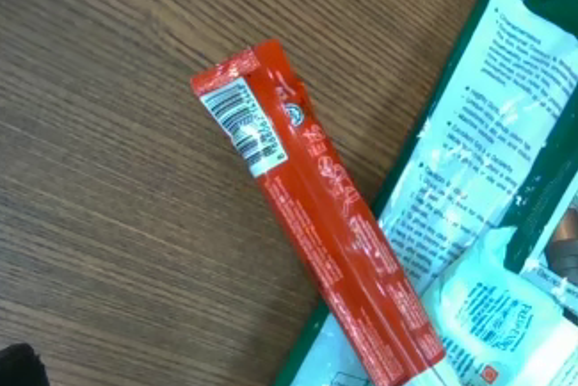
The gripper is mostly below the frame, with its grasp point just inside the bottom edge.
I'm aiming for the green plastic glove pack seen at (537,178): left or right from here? Right, that's it.
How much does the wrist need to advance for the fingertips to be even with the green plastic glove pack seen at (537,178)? Approx. 5.3 in.
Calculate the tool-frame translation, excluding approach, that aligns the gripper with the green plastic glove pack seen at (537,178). Go 3.0 in right and 1.2 in down.
